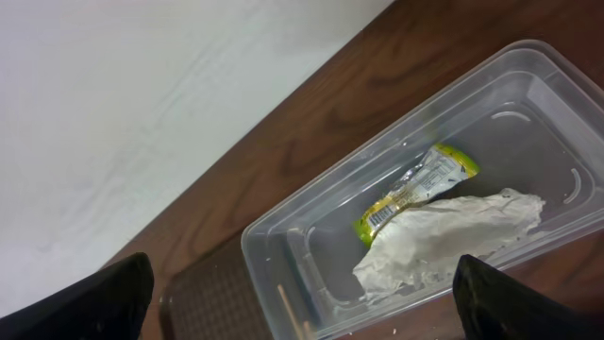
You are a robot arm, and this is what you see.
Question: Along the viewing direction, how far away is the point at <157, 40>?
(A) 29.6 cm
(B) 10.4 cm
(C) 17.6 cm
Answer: A

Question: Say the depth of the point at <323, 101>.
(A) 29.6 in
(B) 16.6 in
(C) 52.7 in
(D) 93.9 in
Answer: B

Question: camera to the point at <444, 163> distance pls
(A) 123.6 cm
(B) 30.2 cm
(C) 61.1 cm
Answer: B

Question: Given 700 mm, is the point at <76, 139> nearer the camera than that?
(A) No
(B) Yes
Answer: B

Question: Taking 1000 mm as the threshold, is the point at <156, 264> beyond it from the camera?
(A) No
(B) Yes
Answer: A

